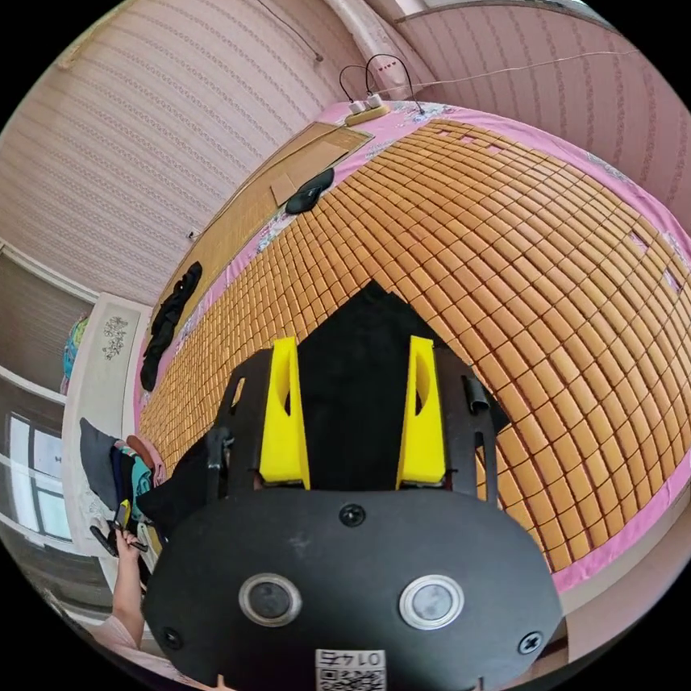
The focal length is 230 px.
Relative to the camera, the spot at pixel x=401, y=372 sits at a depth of 256 millimetres.
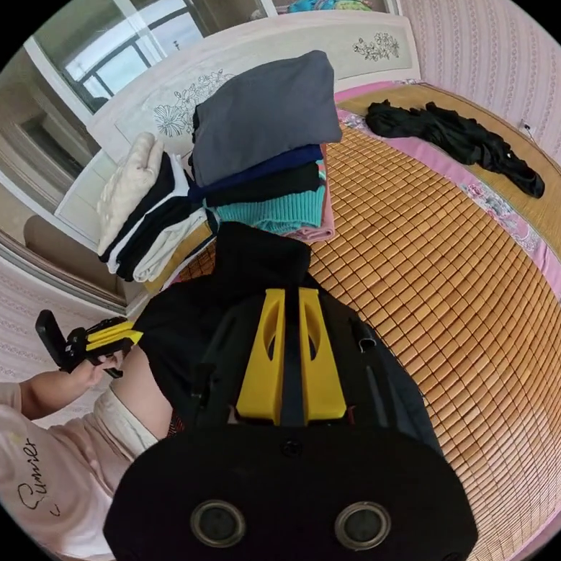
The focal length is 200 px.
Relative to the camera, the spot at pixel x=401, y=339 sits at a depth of 309 millimetres.
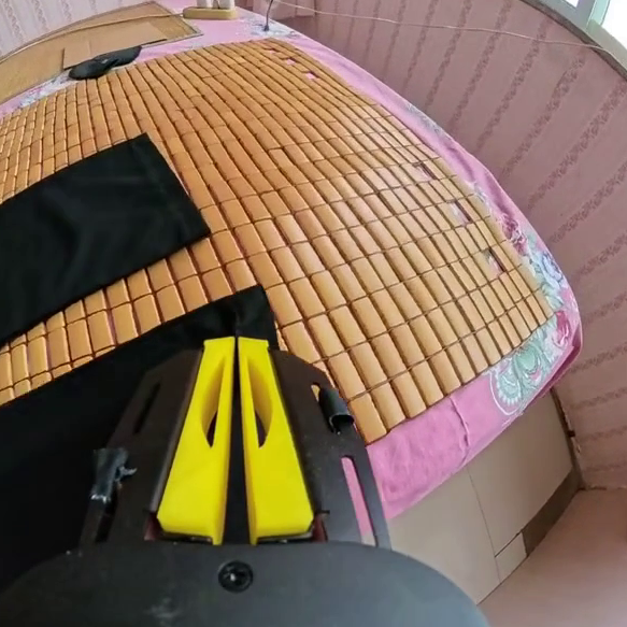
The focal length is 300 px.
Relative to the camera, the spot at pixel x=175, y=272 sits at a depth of 251 millimetres.
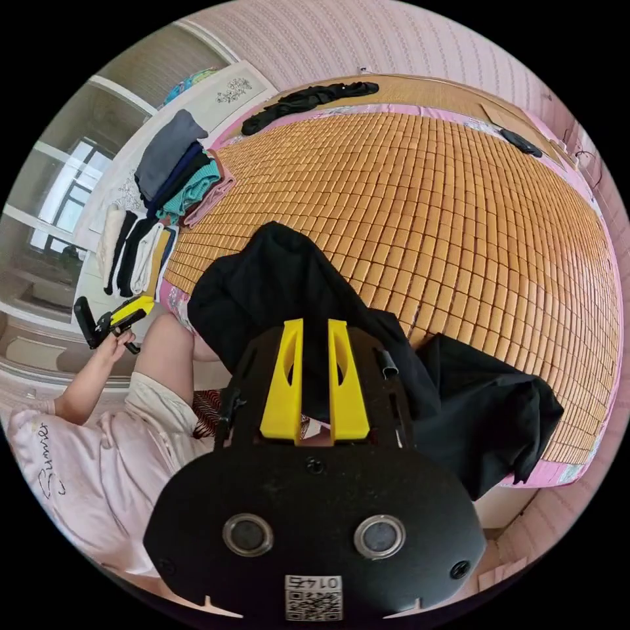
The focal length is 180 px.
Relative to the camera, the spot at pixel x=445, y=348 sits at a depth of 202 millimetres.
